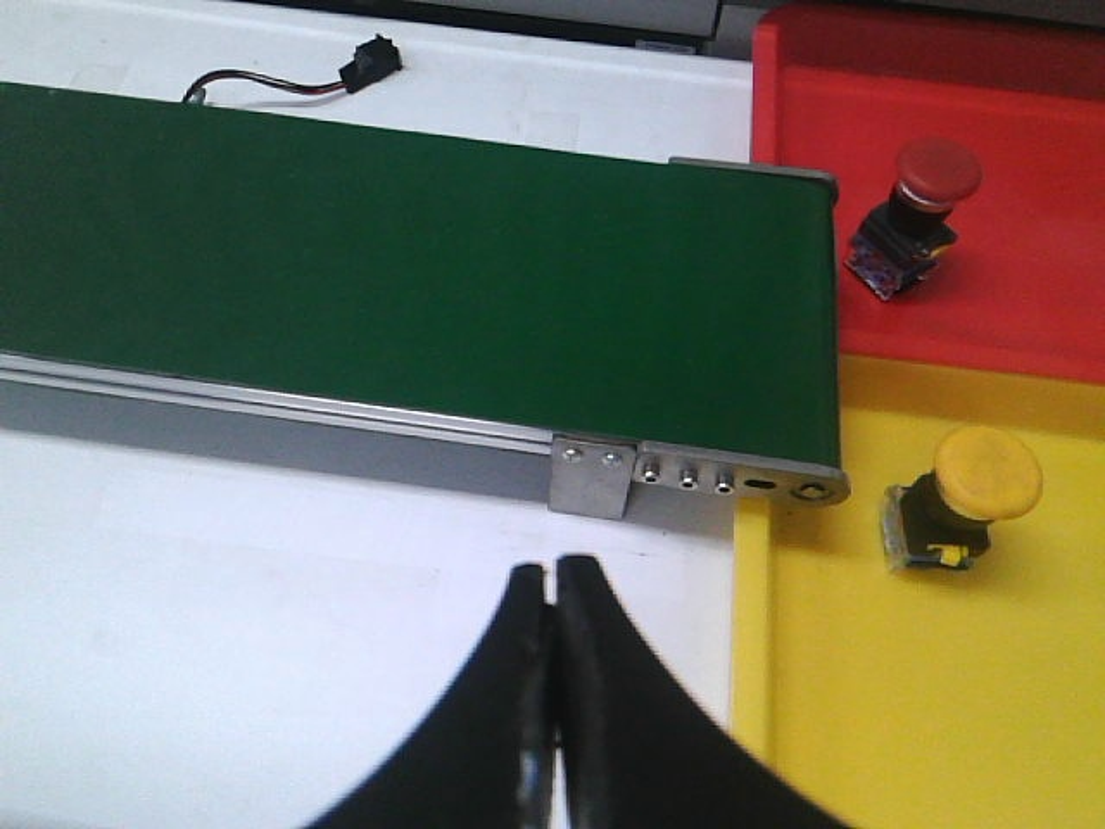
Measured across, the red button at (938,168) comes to 37 mm.
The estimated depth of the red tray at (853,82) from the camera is 534 mm.
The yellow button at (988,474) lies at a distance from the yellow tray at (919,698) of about 96 mm.
